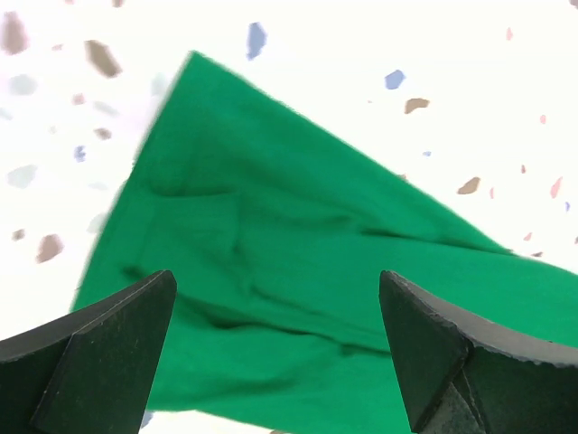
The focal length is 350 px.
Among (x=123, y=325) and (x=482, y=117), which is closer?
(x=123, y=325)

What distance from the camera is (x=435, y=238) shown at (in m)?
0.256

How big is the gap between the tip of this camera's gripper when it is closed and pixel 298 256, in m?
0.094

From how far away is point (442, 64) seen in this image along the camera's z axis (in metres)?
0.223

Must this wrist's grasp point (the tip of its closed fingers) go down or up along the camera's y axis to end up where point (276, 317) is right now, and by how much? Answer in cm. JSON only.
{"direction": "down", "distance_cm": 4.5}

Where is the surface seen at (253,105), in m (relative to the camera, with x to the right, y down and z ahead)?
(-0.025, -0.068, 0.208)

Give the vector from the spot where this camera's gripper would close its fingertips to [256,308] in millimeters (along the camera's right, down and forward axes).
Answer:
(-19, 38, 98)

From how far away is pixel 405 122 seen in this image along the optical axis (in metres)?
0.230

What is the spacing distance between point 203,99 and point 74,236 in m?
0.116

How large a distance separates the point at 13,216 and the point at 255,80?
16.5 cm

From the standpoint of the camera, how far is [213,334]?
0.246 metres

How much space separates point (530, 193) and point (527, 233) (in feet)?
0.109

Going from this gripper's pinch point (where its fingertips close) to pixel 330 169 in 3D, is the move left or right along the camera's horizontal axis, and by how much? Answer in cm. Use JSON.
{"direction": "right", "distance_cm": 3.1}

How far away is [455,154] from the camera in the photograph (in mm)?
242

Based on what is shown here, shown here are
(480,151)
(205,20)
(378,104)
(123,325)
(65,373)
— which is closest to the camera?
(65,373)

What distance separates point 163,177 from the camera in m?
0.212

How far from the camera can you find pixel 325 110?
0.718 ft

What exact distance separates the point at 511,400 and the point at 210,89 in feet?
0.645

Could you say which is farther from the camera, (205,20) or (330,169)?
(330,169)

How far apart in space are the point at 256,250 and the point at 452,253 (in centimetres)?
14.4

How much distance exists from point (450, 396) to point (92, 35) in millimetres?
228

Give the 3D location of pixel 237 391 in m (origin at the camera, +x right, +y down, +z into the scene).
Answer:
(-0.043, 0.128, 0.263)

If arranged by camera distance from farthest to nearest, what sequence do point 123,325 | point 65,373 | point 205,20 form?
point 205,20
point 123,325
point 65,373

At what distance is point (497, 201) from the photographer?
0.259 m

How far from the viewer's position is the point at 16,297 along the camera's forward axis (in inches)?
8.68

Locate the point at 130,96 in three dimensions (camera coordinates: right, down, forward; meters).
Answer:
(-0.093, -0.070, 0.198)

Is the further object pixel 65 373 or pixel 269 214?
pixel 269 214
